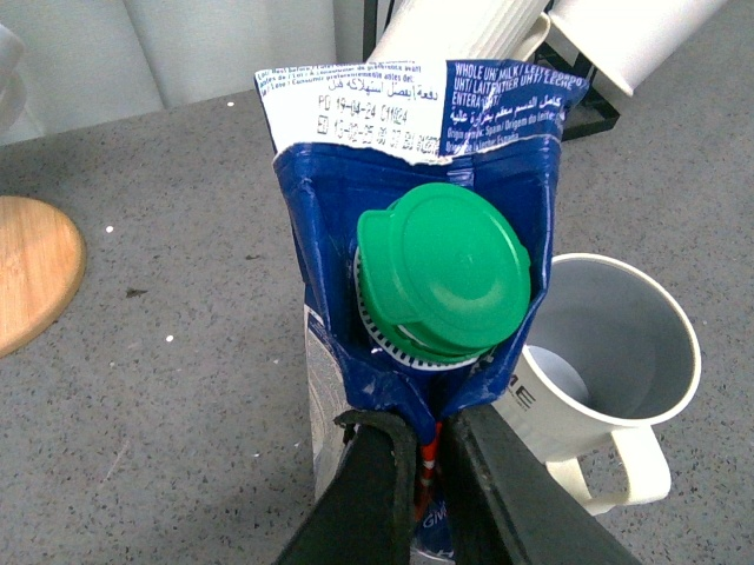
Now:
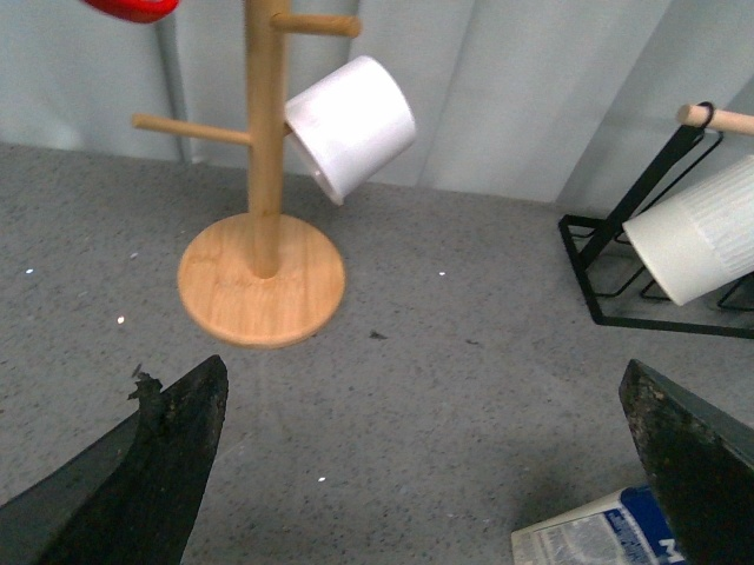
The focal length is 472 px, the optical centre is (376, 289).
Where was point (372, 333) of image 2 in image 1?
[129, 292]
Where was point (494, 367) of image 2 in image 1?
[283, 275]
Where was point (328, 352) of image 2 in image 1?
[76, 334]
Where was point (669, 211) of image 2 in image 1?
[396, 23]
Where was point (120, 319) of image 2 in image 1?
out of view
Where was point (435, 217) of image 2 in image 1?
[190, 135]
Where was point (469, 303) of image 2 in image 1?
[243, 215]
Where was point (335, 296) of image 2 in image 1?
[67, 267]
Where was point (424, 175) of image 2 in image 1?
[165, 93]
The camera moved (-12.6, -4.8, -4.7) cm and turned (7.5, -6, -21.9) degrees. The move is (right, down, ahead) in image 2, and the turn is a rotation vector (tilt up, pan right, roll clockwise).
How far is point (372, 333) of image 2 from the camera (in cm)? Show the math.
Same point in image 1: (129, 292)
Lens distortion: small
With the camera's turn undone = (129, 292) rotated by (-7.5, 6, 21.9) degrees = (193, 272)
Parallax in x = 193 − 372 = -179 px
Pixels from centre = 193 − 376 = -183 px
Depth = (focal length × move right − pixels from centre × move ahead) ÷ parallax = (472 × (-12.6) − (-183) × (-4.7)) ÷ (-179) = (-5947.2 − 860.1) ÷ (-179) = -6807.3 ÷ (-179) = 38.0 cm
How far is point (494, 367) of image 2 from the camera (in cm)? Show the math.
Same point in image 1: (283, 275)
Lens distortion: small
With the camera's turn undone = (283, 275) rotated by (-7.5, 6, 21.9) degrees = (332, 311)
Parallax in x = 332 − 494 = -162 px
Pixels from centre = 332 − 376 = -44 px
Depth = (focal length × move right − pixels from centre × move ahead) ÷ parallax = (472 × (-12.6) − (-44) × (-4.7)) ÷ (-162) = (-5947.2 − 206.8) ÷ (-162) = -6154 ÷ (-162) = 38.0 cm
